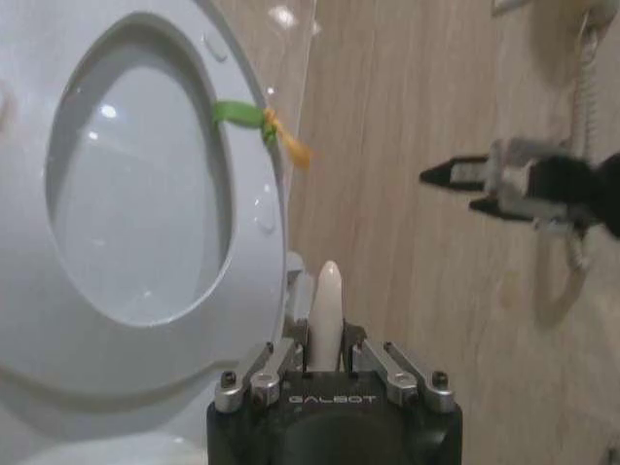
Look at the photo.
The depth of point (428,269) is 0.626 m.
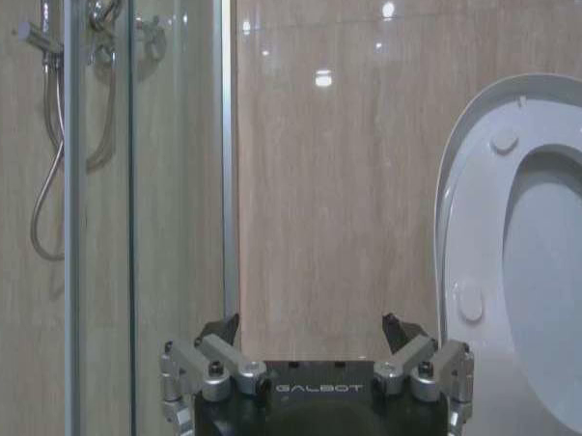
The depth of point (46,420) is 0.854 m.
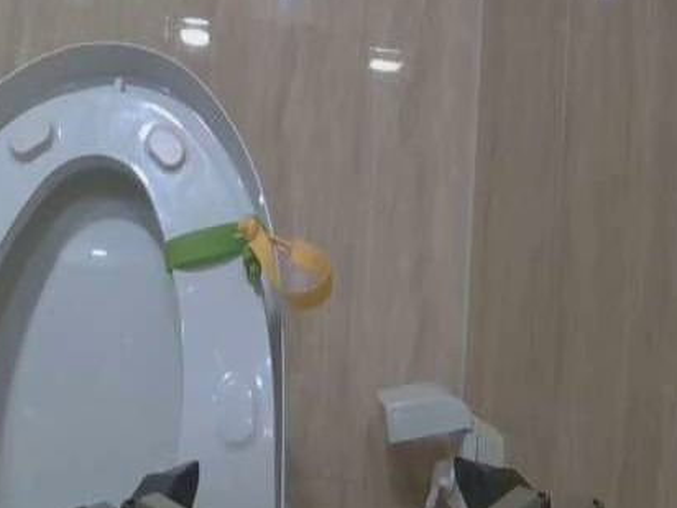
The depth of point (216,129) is 0.554 m.
